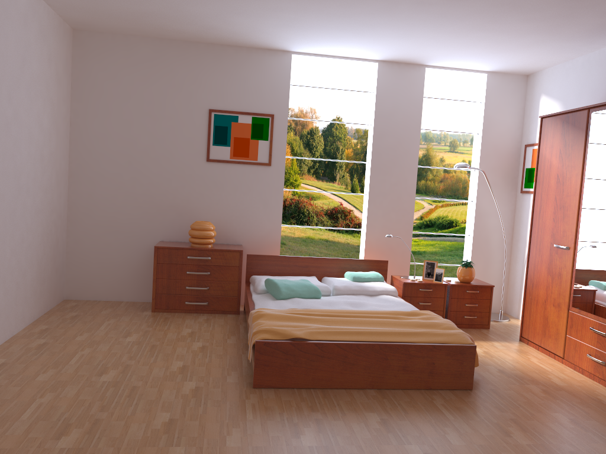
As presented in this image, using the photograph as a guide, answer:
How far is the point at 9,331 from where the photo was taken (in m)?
3.85

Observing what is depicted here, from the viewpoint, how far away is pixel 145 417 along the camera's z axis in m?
2.72

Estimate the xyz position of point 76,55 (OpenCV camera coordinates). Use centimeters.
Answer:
(-215, -163, 498)

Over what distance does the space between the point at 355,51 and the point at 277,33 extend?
84 cm

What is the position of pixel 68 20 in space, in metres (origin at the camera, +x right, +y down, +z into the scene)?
(-2.09, -1.84, 4.69)

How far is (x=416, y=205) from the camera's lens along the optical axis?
24.8 ft

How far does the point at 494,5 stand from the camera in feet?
12.0

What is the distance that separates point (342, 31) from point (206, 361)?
2919 mm

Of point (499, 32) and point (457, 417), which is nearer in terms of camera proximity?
point (457, 417)

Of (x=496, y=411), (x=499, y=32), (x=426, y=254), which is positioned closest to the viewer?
(x=496, y=411)

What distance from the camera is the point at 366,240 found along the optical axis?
552 centimetres

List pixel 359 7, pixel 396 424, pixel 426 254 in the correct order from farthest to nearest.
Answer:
1. pixel 426 254
2. pixel 359 7
3. pixel 396 424

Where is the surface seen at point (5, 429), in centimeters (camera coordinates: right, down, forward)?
(-142, 97, 251)

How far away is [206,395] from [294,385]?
542 mm

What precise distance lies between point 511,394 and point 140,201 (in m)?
3.69

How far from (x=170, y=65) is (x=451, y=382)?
3.82m

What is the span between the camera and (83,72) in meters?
5.00

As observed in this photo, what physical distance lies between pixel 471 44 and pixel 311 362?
124 inches

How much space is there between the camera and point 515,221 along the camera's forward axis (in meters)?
5.71

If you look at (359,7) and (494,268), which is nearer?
(359,7)

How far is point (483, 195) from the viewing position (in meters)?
5.66

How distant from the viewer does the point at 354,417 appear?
289 cm

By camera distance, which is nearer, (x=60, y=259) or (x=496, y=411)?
(x=496, y=411)
